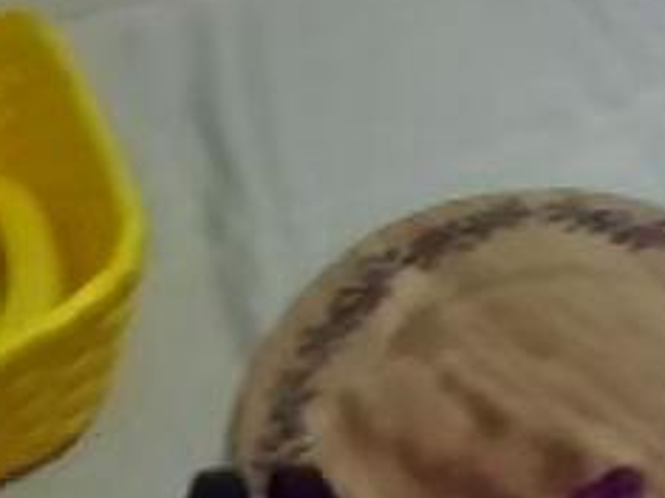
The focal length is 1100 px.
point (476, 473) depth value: 48.9 centimetres
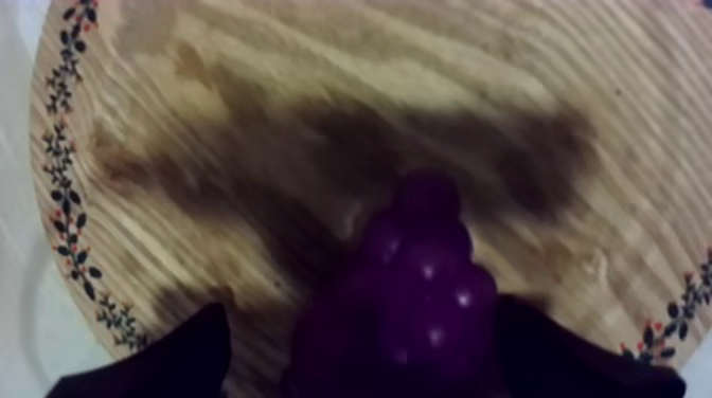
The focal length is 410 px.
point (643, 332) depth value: 13.4 centimetres
